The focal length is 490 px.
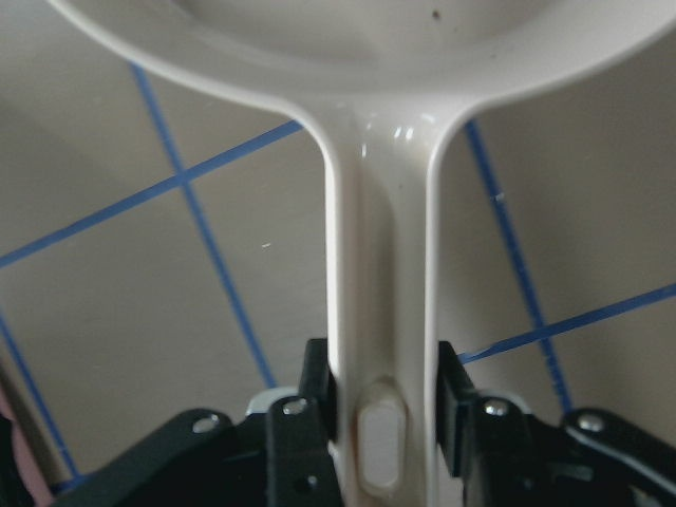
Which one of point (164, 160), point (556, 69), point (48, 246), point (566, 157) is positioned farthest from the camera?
point (48, 246)

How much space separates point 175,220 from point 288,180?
10.7 cm

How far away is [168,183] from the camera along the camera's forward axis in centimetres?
41.8

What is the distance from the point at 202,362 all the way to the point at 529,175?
31.9 cm

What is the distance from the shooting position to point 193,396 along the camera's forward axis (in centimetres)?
44.3

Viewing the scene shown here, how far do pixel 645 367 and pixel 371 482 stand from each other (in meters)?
0.343

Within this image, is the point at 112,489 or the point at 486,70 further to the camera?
the point at 486,70

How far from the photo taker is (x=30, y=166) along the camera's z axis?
44.2 centimetres

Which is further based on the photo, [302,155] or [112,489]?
[302,155]

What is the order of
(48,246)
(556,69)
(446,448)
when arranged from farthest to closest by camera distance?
(48,246)
(556,69)
(446,448)

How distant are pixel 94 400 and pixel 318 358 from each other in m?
0.412

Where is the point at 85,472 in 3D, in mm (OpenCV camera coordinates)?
(-249, 213, 470)

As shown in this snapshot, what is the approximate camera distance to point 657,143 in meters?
0.364

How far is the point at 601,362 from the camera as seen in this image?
1.284ft

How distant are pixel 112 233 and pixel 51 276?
0.079 m

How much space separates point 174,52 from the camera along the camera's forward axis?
17.3cm

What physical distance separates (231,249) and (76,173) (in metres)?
0.157

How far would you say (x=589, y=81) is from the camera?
0.364m

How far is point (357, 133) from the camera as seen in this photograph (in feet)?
0.449

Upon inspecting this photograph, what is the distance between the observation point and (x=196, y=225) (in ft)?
1.378

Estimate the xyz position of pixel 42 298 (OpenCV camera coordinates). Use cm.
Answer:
(-28.2, 4.3, 45.9)

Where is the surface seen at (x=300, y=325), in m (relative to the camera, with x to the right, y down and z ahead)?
(-0.036, 0.063, 0.420)

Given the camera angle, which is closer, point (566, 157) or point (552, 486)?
point (552, 486)
